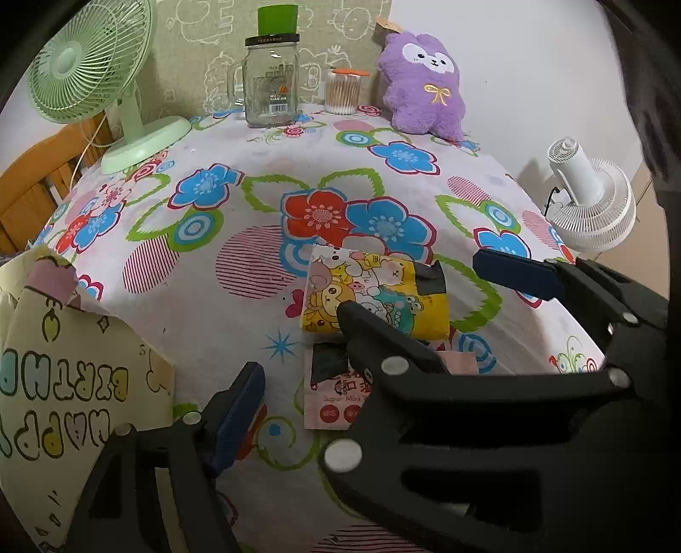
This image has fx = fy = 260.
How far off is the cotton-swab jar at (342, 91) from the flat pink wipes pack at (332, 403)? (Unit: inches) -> 16.4 inches
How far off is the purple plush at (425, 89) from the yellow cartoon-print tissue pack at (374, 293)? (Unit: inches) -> 13.7 inches
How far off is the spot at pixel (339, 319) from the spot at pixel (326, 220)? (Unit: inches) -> 4.2 inches
